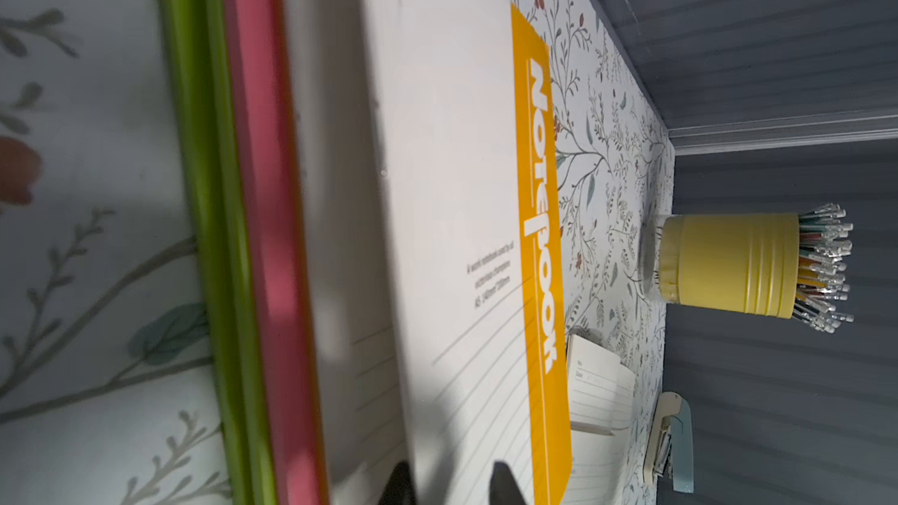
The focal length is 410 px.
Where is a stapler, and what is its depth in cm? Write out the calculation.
Location: (671, 431)
Edge pixels: (668, 392), (668, 477)
Span in pixels = 477 - 392 = 85 px
Real span ≈ 12.9 cm
Distance from the camera = focal length · real span / span in pixels = 410 · 12.9 / 85 = 62.2 cm
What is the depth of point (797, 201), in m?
0.690
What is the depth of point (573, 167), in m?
0.310
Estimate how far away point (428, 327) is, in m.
0.089
